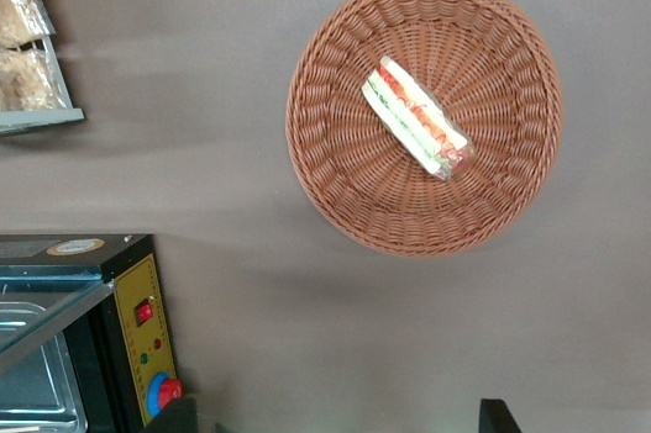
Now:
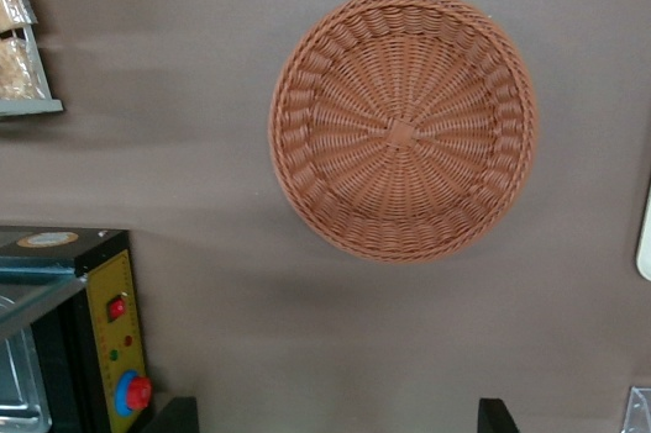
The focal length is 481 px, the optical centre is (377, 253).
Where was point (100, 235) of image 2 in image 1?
[125, 240]
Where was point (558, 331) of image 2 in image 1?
[591, 320]
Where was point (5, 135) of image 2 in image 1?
[31, 145]
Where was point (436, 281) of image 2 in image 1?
[462, 274]
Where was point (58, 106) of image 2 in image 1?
[79, 115]
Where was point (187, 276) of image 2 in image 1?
[212, 278]
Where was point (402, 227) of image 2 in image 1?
[425, 220]
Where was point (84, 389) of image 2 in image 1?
[117, 392]
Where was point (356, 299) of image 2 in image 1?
[381, 294]
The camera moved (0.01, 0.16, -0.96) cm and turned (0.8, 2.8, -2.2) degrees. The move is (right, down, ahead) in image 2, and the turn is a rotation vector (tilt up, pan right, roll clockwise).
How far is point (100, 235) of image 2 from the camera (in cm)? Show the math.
Same point in image 1: (125, 240)
Lens distortion: small
With the camera's turn undone = (125, 240) rotated by (-0.8, -2.8, 2.2) degrees = (95, 236)
Parallax in x = 95 − 100 = -5 px, too small to triangulate
Depth ≈ 58.4 cm
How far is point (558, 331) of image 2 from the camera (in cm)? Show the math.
Same point in image 1: (591, 320)
Lens distortion: small
With the camera's turn undone = (591, 320) rotated by (-0.8, -2.8, 2.2) degrees = (561, 333)
Parallax in x = 561 − 558 = 3 px, too small to triangulate
Depth ≈ 66.1 cm
